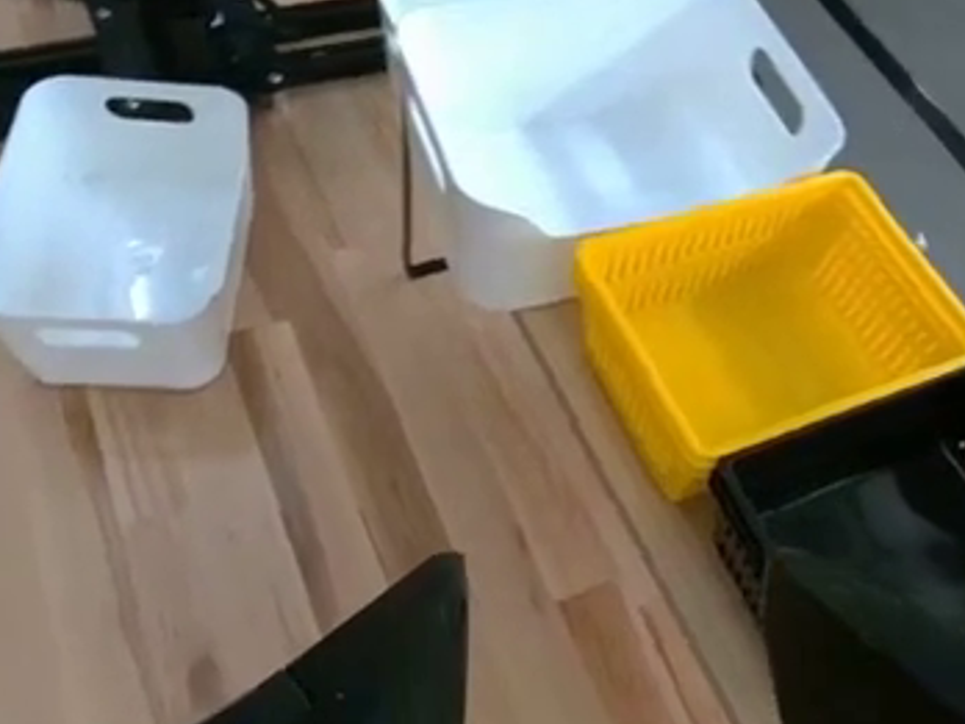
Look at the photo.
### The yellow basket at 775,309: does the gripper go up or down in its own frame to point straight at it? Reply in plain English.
In the gripper's frame, the vertical direction toward the yellow basket at 775,309 is down.

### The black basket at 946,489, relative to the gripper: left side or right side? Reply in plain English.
From the hand's current position, the black basket at 946,489 is to the right.

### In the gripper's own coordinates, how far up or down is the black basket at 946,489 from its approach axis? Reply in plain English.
The up/down move of the end effector in its own frame that lines it up with the black basket at 946,489 is 11.0 centimeters down.

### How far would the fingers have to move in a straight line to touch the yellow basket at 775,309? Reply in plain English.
The distance separating the yellow basket at 775,309 from the fingertips is 37.0 centimeters.

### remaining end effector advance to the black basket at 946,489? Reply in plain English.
The black basket at 946,489 lies ahead of the gripper tips, along the gripper axis, by 28.1 centimeters.

